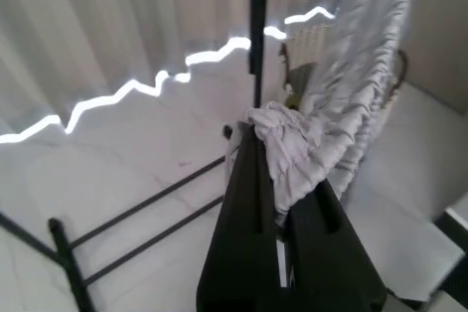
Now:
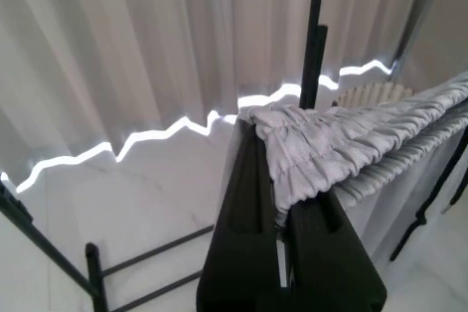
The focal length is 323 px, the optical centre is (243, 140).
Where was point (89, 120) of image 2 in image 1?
[28, 93]
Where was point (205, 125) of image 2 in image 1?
[154, 86]
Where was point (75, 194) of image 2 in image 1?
[25, 172]
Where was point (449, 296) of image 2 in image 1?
[398, 213]
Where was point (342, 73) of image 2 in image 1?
[287, 21]
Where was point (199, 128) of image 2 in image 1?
[148, 89]
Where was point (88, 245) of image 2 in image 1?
[51, 221]
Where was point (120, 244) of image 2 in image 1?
[84, 215]
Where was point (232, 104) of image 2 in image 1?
[179, 62]
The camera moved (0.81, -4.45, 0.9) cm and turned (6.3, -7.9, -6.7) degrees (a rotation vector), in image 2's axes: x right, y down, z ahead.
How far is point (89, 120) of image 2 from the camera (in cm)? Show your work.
In image 1: (28, 93)
Lens distortion: small
Corrected for the turn = (28, 93) rotated by (-6.3, 7.9, 6.7) degrees = (94, 111)
Disparity in y = 111 - 120 = -9 px, too small to triangulate
Estimated depth ~ 131.0 cm
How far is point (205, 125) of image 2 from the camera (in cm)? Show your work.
In image 1: (154, 86)
Lens distortion: small
Corrected for the turn = (154, 86) rotated by (-6.3, 7.9, 6.7) degrees = (206, 116)
Disparity in y = 116 - 125 = -9 px, too small to triangulate
Estimated depth ~ 154.2 cm
